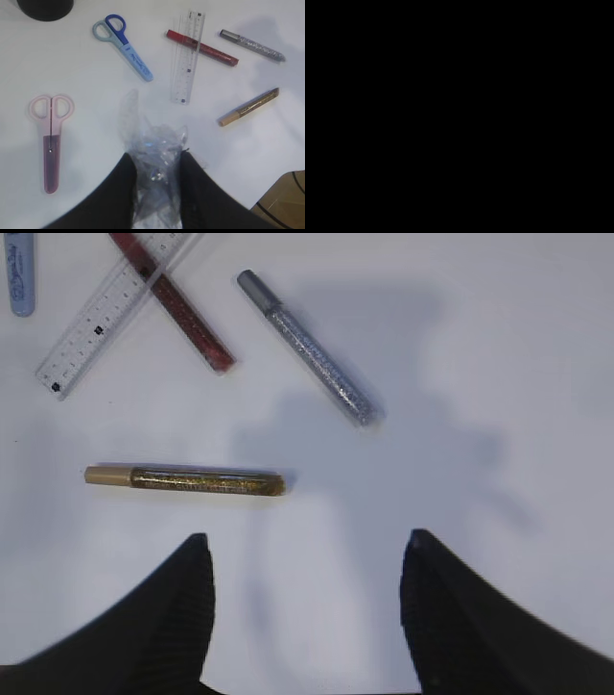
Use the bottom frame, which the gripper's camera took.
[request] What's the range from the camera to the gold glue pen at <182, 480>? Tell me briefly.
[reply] The depth is 29.8 centimetres.
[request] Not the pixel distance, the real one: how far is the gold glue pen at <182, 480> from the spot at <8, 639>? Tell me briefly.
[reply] Roughly 16.1 centimetres in a straight line.
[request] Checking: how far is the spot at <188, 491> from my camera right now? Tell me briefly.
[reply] Looks like 30.7 centimetres.
